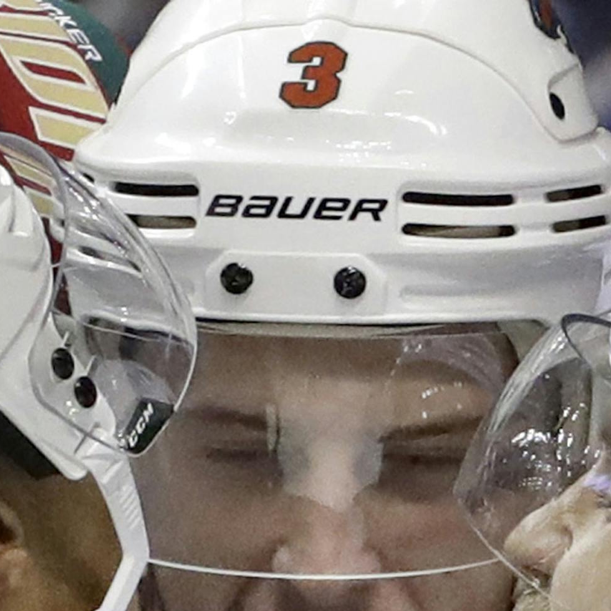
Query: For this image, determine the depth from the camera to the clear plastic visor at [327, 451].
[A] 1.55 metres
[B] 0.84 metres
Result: A
